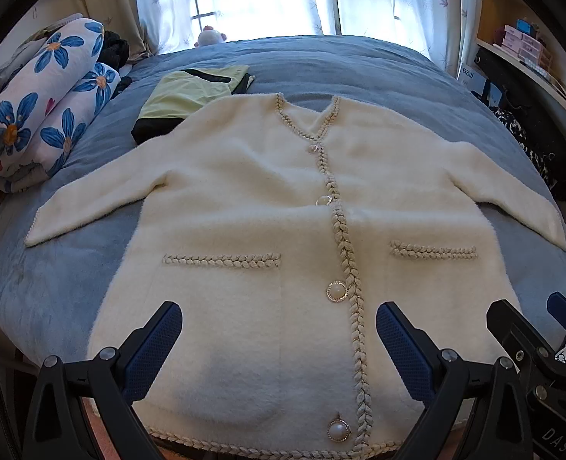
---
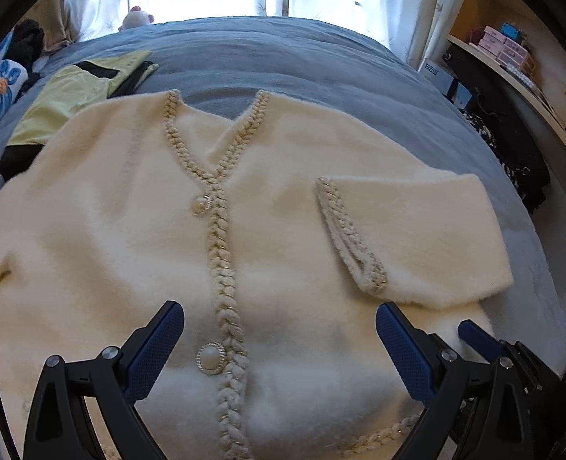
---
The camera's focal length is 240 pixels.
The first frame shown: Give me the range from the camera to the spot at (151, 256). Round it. The range from the camera to the spot at (151, 256) is 0.27m.
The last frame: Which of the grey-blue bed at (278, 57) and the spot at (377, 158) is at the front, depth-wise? Of the grey-blue bed at (278, 57) and the spot at (377, 158), nearest the camera position is the spot at (377, 158).
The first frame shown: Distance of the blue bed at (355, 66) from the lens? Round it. In camera coordinates, the blue bed at (355, 66) has a depth of 0.62m.
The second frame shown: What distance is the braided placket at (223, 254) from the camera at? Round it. The braided placket at (223, 254) is at a depth of 0.17m.
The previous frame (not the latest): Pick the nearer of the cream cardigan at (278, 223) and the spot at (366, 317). Out of the cream cardigan at (278, 223) and the spot at (366, 317), closest to the camera is the spot at (366, 317).
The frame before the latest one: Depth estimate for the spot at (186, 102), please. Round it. The range from the camera to the spot at (186, 102) is 0.47m.
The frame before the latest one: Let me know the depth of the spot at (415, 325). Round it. The range from the camera to the spot at (415, 325) is 0.20m.
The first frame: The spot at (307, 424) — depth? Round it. Relative to the camera, the spot at (307, 424) sits at a depth of 0.15m.
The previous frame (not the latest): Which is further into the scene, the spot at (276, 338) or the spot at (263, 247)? Ranking the spot at (276, 338) and the spot at (263, 247) by depth, the farther comes out as the spot at (263, 247).
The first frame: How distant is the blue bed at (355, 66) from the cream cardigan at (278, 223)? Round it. The distance of the cream cardigan at (278, 223) from the blue bed at (355, 66) is about 0.69m.
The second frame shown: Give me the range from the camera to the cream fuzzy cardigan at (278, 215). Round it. The distance between the lens and the cream fuzzy cardigan at (278, 215) is 0.21m.
